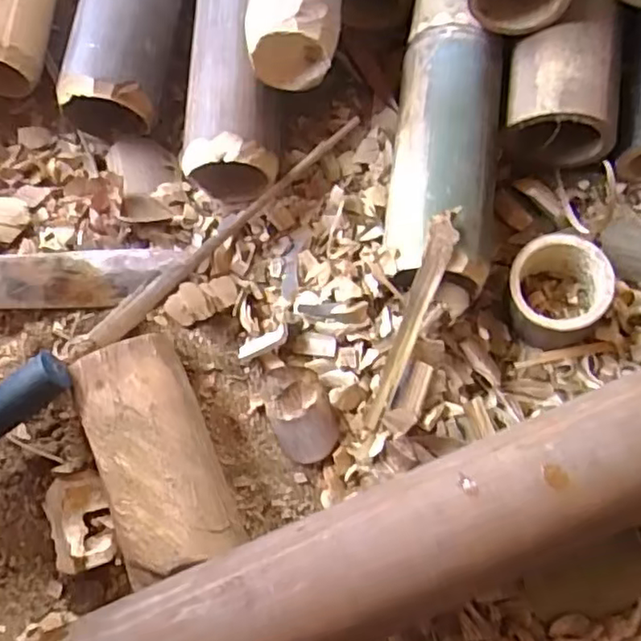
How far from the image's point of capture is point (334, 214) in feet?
1.40

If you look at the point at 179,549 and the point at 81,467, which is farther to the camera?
the point at 81,467

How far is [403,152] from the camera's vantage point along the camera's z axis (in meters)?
0.41

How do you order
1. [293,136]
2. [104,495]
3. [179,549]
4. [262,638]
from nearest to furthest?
1. [262,638]
2. [179,549]
3. [104,495]
4. [293,136]

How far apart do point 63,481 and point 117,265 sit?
5.74 inches

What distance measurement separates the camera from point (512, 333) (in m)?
0.42

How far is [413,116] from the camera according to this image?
16.26 inches

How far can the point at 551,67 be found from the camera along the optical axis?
0.40 m

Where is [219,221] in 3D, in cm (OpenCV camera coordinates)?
(-7.2, -7.1, 44.3)

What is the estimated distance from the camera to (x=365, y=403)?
15.68 inches

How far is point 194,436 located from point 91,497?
0.08 m

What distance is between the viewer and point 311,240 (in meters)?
0.43

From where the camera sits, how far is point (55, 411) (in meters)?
0.41

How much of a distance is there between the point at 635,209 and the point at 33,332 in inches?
17.19

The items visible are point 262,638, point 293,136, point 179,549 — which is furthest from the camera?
point 293,136

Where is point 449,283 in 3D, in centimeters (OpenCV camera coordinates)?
(8.3, -2.4, 39.9)

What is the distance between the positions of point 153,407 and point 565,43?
1.154ft

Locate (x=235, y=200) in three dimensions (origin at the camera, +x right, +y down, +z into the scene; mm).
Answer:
(-60, -86, 442)

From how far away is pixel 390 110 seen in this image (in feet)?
1.52

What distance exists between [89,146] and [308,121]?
16.3 centimetres

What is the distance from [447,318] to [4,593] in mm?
326

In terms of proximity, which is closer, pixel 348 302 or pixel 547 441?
pixel 547 441
